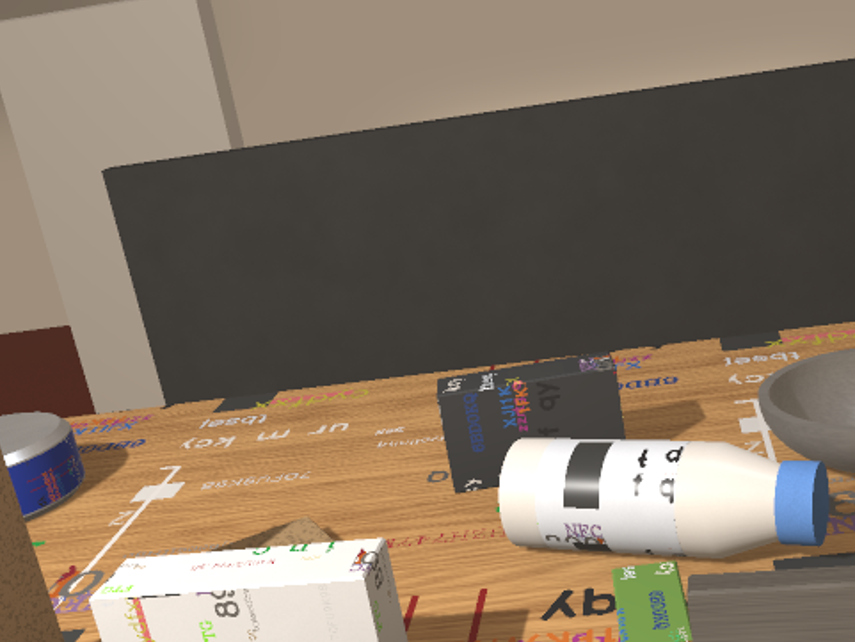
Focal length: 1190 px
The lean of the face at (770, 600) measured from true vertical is 1 degree.
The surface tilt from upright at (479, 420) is 0 degrees.
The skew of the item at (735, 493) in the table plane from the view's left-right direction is 28 degrees.
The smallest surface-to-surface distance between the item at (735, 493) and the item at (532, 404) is 39 mm.
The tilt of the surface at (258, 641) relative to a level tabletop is 90 degrees.
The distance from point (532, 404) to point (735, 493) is 129 mm.
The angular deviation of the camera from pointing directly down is 75 degrees.
